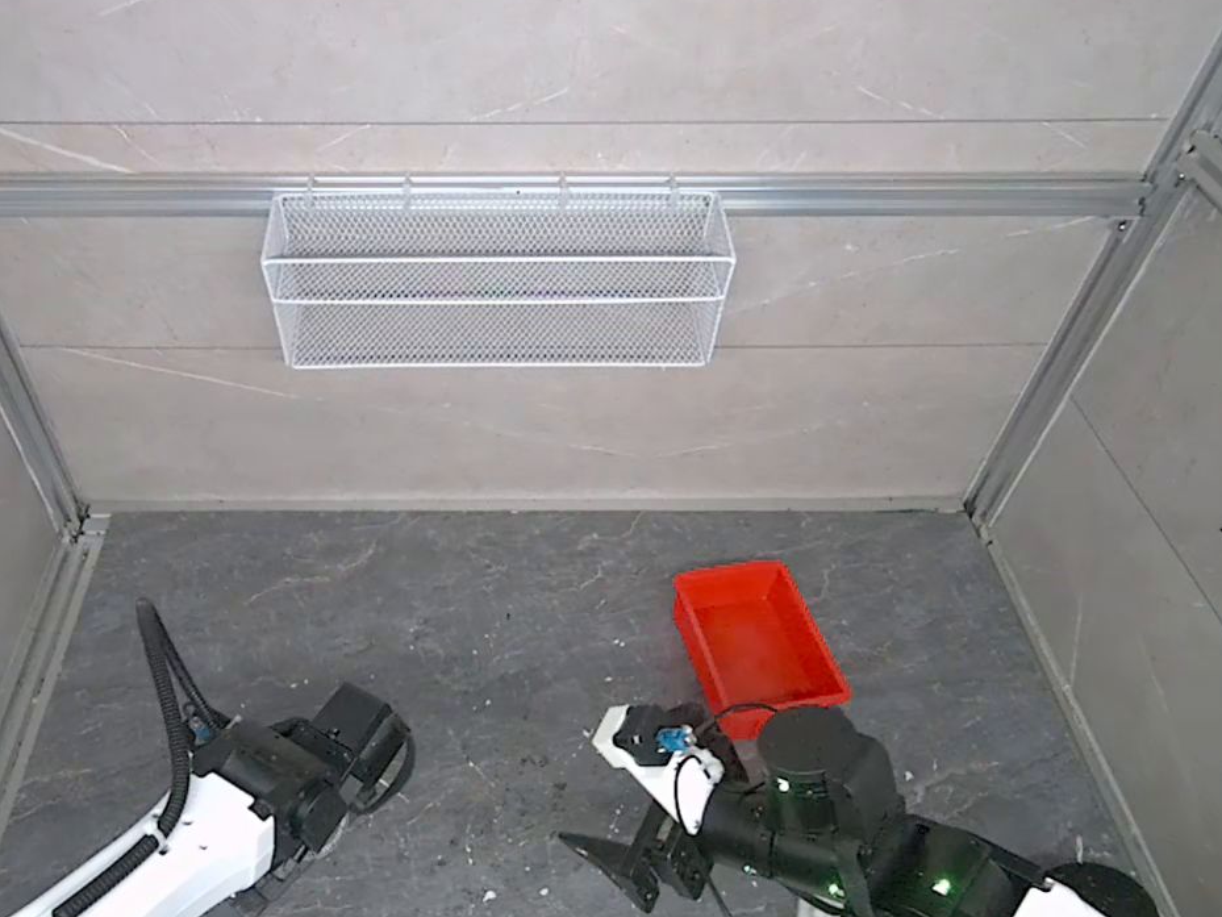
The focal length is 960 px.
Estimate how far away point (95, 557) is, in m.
1.199
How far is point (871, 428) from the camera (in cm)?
118.0
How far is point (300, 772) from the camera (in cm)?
57.9
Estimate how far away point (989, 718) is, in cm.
103.9
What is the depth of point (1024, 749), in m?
1.019
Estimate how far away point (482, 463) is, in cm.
122.7
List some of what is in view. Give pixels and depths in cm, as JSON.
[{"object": "white wire mesh basket", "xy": [614, 282], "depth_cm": 91.2}]
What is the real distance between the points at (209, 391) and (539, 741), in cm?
56.1
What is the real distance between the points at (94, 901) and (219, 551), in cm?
76.3
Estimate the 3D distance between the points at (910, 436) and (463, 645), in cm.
61.8
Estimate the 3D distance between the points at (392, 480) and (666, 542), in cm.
36.0
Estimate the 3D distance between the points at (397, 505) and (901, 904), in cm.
84.6
